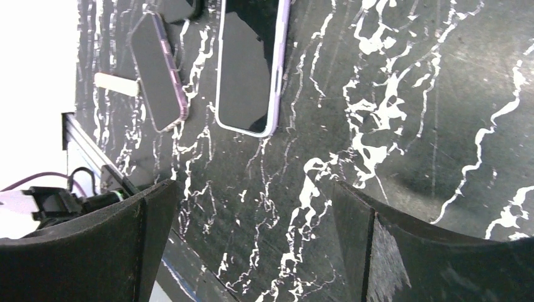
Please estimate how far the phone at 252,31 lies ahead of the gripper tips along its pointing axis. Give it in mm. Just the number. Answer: 165
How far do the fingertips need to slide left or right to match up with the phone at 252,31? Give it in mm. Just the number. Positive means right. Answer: -4
